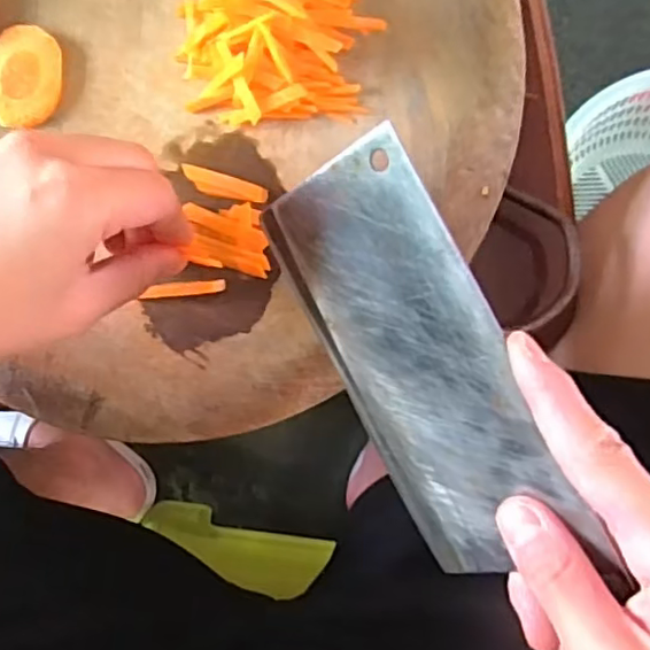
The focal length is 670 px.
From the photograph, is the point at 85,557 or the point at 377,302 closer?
the point at 377,302

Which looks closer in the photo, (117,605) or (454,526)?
(454,526)

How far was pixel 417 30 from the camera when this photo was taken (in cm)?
34.4

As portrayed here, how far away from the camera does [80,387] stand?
326 millimetres

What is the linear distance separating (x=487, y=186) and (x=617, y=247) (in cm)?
8.3

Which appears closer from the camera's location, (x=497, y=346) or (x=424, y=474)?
(x=497, y=346)

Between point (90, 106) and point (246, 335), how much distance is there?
0.14 metres

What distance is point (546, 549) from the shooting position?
258 mm

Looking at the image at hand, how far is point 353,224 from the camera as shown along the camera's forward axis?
27.7 cm

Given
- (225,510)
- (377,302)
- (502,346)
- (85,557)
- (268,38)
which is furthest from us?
(225,510)

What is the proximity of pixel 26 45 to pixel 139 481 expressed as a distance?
537 mm

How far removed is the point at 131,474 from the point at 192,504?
8.5 centimetres

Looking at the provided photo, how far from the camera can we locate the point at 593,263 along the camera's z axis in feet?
1.26

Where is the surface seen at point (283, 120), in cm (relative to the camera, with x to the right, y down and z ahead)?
(-2.3, -9.9, 33.7)

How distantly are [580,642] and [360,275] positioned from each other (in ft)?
0.50

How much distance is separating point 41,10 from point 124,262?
15.7cm

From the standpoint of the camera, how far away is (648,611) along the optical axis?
0.782 ft

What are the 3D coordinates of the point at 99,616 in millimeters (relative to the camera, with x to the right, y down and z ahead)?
(-157, 202, 435)

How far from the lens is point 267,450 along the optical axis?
2.624 feet

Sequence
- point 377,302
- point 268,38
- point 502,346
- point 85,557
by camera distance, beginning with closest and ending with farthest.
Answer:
1. point 502,346
2. point 377,302
3. point 268,38
4. point 85,557

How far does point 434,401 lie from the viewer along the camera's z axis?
11.20 inches

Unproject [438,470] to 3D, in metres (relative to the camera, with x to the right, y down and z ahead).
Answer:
(0.045, 0.063, 0.295)

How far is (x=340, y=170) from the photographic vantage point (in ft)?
0.89
